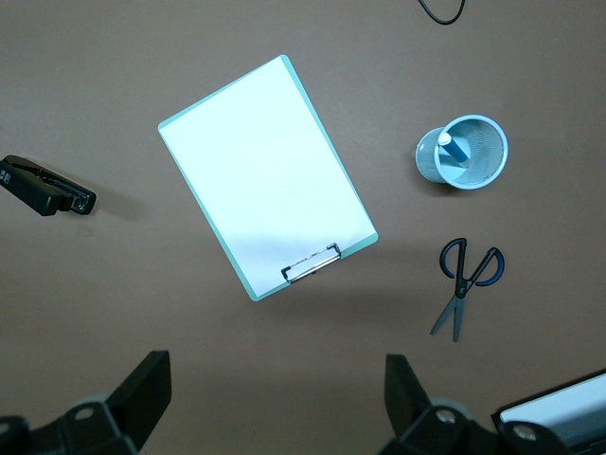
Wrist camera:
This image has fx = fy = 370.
what depth is pixel <325, 320> at
[cm] Roughly is fine.
58 cm
Distance of pixel <576, 89> from the lens? [cm] Roughly is fine.
52 cm
Looking at this photo, what's the depth of pixel <370, 389>? [cm] Roughly is fine.
59 cm
Range to pixel <509, 119>? [cm] Roughly is fine.
53 cm
Judging from the image, how far is pixel <370, 389> from pixel <496, 51>? [cm] Roughly is fine.
54 cm
What depth would a depth sensor at the camera report for pixel <456, 290>? [cm] Roughly is fine.
56 cm
From the camera, how far is pixel <294, 118>? [cm] Roughly is fine.
54 cm
Report the depth value at pixel <496, 51>. [cm] Roughly is fine.
52 cm
